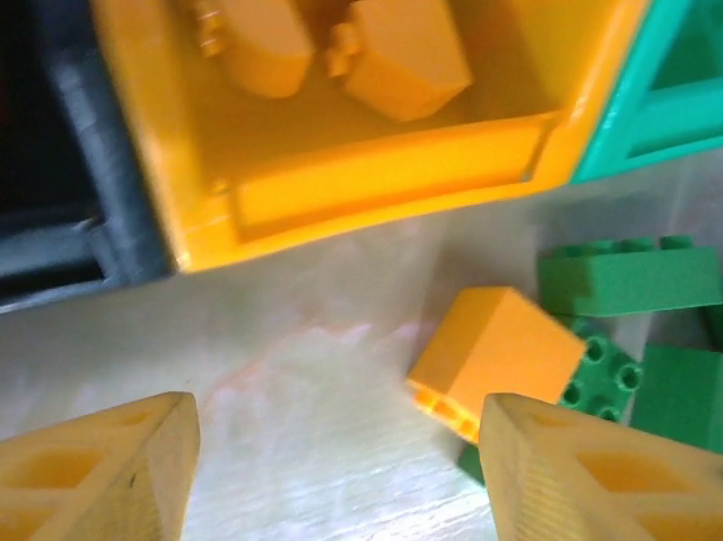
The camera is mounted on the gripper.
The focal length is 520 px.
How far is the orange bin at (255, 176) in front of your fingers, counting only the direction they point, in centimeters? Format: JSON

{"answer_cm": 4.6}

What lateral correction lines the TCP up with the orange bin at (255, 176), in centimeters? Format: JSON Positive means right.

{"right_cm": -2.1}

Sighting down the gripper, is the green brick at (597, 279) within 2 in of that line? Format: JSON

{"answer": false}

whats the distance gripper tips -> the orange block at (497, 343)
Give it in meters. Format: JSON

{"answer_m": 0.073}

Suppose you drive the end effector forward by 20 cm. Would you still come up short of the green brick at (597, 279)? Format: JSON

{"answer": false}

